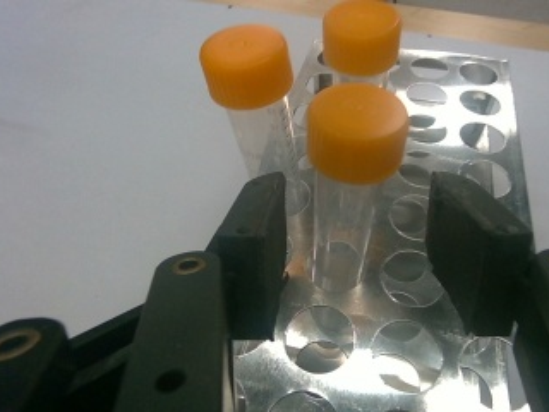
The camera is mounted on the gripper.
Q1. Horizontal position check: is the orange-capped tube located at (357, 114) right or left of the orange cap located at (244, 52) in the image?
A1. Right.

Q2. In the image, going from the orange cap located at (244, 52) to the orange-capped tube, is the direction up or down?
A2. Down.

Q3. Would you say the orange cap located at (244, 52) is narrower than 0.03 m? Answer yes or no.
A3. Yes.

